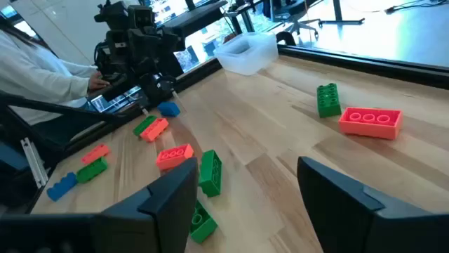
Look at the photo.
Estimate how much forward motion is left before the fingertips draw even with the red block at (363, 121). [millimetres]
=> Approx. 176 mm
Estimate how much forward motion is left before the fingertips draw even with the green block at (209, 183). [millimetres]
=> Approx. 168 mm
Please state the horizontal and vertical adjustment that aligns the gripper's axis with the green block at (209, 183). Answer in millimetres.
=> Left by 37 mm; down by 124 mm
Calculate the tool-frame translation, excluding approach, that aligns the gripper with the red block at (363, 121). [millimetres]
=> Right by 160 mm; down by 39 mm
